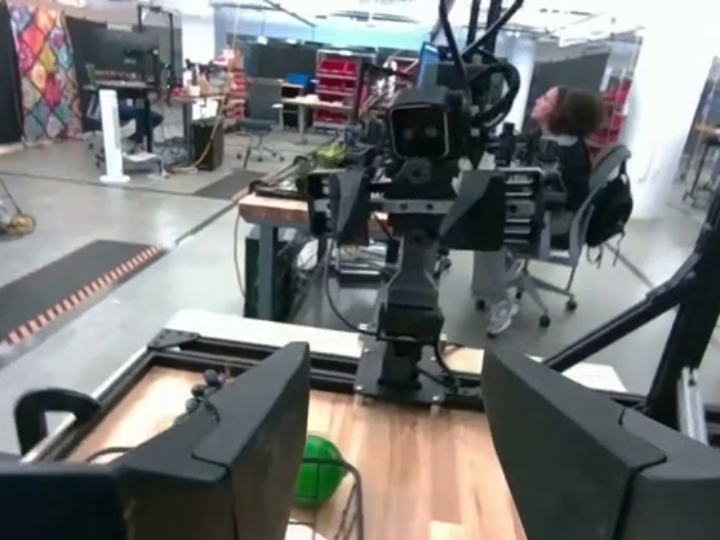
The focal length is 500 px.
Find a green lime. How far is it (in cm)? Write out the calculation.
Pixel: (320, 474)
Edge pixels: (315, 504), (329, 441)
Span in the image = sqrt((329 - 315)^2 + (504 - 441)^2) = 65 px
Real span: about 6.7 cm
Depth = focal length * real span / span in the image = 500 * 6.7 / 65 = 51.5 cm
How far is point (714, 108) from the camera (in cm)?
451.9
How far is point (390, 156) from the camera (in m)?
0.416
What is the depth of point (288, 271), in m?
2.243
